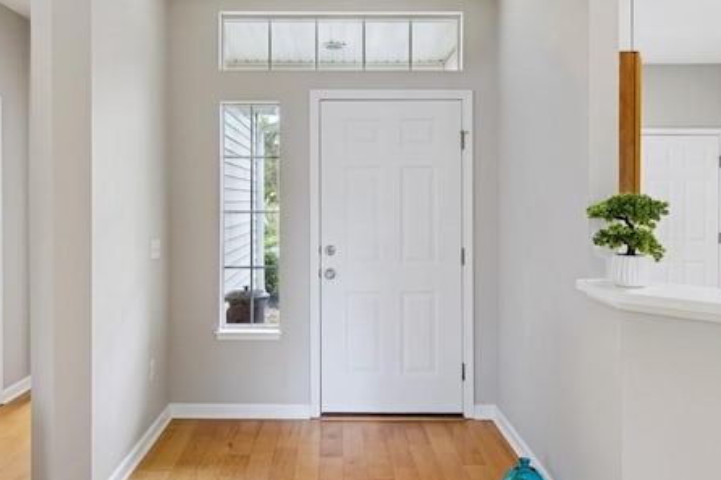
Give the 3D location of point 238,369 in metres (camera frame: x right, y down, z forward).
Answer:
(-0.78, 0.82, 3.58)

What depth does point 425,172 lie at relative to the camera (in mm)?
3560

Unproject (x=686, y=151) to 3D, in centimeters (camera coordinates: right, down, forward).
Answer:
(296, -82, 524)

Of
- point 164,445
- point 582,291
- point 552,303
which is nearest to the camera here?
point 582,291

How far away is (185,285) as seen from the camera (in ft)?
11.6

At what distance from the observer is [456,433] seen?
3.43 m

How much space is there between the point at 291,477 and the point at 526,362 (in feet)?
4.41

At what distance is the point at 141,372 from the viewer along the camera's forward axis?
3031mm

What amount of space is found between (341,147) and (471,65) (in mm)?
973

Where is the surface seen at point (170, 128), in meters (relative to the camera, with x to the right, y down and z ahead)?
(-1.21, -0.71, 3.44)

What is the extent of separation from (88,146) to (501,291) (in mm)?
2483

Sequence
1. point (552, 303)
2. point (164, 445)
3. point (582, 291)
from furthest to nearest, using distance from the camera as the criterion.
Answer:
point (164, 445), point (552, 303), point (582, 291)

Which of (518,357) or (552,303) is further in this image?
(518,357)

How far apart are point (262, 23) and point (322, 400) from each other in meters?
2.46

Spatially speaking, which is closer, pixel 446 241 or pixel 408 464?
pixel 408 464

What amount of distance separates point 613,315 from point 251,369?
2.27 m

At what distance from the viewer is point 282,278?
11.8 feet

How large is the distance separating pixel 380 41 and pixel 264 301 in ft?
6.06

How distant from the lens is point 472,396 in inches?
144

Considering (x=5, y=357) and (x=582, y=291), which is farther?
(x=5, y=357)

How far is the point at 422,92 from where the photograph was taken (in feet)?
11.5

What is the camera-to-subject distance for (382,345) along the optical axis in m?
3.62

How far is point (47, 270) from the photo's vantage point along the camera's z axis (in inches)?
88.5
